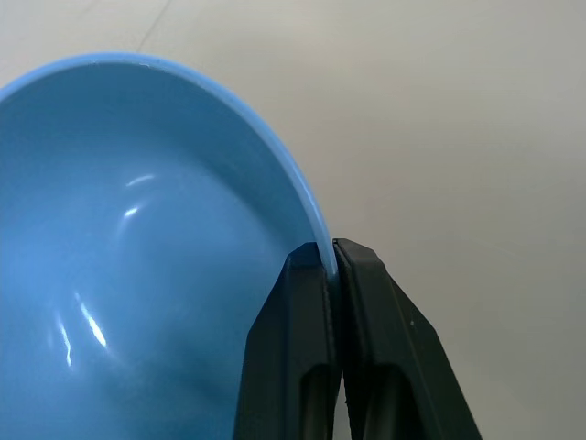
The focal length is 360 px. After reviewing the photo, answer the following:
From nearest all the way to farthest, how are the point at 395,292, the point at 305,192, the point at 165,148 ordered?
the point at 395,292, the point at 305,192, the point at 165,148

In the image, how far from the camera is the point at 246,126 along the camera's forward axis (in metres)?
0.090

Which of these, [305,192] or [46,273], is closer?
[305,192]

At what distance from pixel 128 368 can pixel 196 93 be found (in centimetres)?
10.8

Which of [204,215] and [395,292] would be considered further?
[204,215]

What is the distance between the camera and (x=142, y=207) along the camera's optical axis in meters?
0.133

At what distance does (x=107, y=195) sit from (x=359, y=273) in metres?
0.105

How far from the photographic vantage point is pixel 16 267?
0.136 metres

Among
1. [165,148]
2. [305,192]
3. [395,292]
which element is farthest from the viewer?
[165,148]

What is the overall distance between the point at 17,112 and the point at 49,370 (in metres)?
0.097

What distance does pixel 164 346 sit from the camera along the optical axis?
0.134 meters

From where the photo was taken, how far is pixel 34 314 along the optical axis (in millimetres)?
139

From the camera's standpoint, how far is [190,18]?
0.744 feet

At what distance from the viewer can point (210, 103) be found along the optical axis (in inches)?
3.49

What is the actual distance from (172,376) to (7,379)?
0.062 m

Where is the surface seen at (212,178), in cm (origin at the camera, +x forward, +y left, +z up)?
(11.9, 2.6, 1.4)

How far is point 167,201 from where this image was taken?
130 millimetres

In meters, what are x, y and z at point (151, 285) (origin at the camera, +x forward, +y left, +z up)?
(0.136, 0.054, -0.024)

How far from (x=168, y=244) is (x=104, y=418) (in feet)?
0.227

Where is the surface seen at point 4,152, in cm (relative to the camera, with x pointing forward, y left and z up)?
(11.1, 9.0, 2.2)

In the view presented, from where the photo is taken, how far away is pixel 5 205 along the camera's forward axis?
127mm
